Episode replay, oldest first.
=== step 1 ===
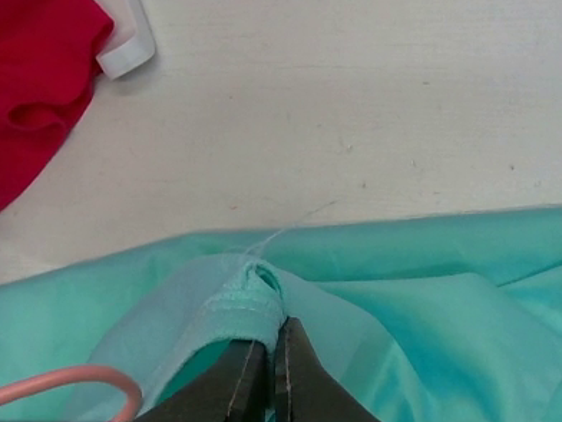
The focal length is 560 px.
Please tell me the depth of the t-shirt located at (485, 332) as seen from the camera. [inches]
10.4 inches.
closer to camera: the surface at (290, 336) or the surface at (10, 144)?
The surface at (290, 336).
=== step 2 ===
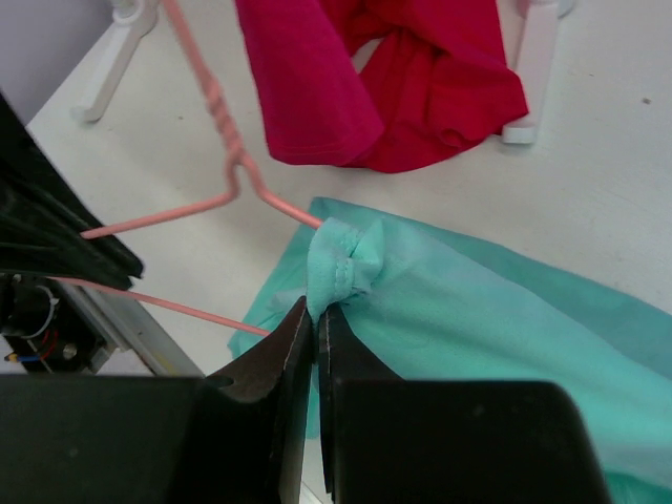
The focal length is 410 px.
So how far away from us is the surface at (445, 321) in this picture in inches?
10.0 inches.
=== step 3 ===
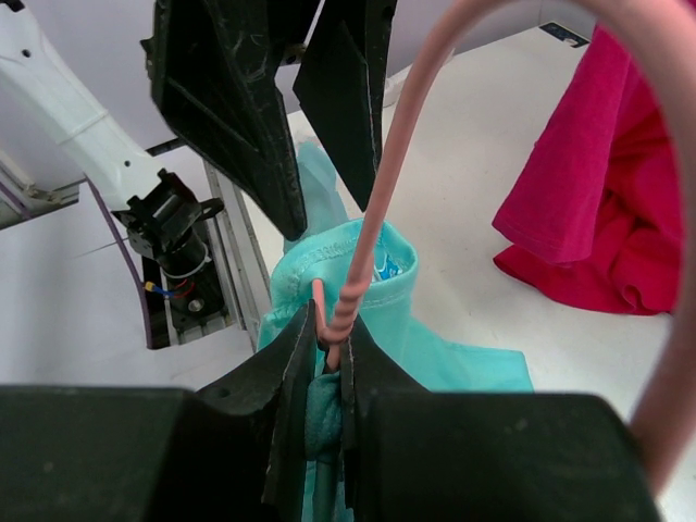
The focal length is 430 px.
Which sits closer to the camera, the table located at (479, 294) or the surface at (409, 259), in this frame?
The surface at (409, 259).
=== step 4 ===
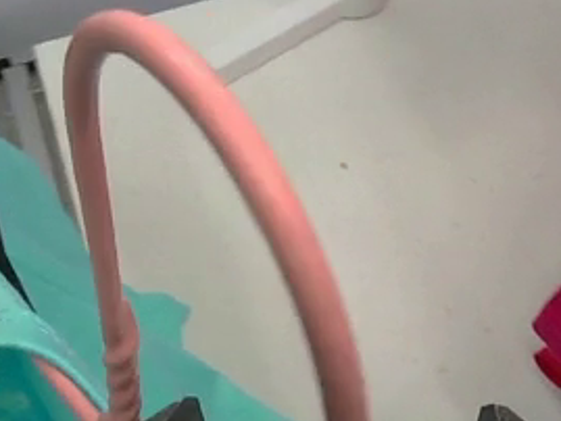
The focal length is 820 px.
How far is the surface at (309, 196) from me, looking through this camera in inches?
25.2 inches.
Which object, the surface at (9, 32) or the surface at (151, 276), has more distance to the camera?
The surface at (9, 32).
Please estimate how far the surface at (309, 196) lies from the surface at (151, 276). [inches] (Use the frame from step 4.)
5.3 inches.
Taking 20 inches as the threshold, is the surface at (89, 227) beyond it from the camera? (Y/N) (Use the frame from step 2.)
N.
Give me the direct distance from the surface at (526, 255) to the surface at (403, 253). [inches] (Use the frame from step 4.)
3.5 inches.
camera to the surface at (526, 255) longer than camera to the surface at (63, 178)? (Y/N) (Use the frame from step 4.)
N.
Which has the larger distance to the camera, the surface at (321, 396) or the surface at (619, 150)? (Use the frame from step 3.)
The surface at (619, 150).
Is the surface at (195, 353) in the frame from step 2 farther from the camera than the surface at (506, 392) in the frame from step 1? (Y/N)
Y.
